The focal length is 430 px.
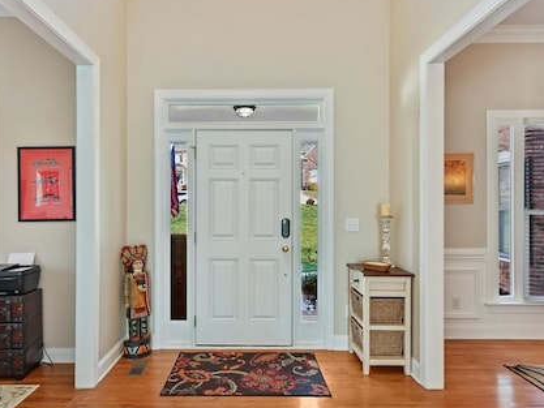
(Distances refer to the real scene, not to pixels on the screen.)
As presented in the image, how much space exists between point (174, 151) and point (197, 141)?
0.26 m

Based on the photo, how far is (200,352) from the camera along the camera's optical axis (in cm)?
404

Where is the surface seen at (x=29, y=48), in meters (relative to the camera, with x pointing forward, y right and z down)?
(3.74, -2.18, -1.39)

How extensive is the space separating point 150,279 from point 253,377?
1.42 metres

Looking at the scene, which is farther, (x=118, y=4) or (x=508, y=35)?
(x=508, y=35)

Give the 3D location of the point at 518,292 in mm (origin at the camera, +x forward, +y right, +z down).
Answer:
(4648, 2548, 927)

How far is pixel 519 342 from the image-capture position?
14.9ft

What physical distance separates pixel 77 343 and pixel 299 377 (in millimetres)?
1768

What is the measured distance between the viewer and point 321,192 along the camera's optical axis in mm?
4247

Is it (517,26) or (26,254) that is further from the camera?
(517,26)

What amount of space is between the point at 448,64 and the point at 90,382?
453 cm

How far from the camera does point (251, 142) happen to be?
4205 millimetres

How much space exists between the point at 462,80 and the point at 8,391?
5.02 m

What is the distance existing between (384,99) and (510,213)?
6.04ft

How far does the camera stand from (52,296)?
3716 millimetres

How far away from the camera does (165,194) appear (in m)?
4.17

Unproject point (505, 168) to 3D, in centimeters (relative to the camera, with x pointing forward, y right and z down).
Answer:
(472, 244, -37)

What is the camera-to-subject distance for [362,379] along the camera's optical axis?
3481 mm

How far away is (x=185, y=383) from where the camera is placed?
10.8 feet

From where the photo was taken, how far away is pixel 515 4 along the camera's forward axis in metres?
2.50
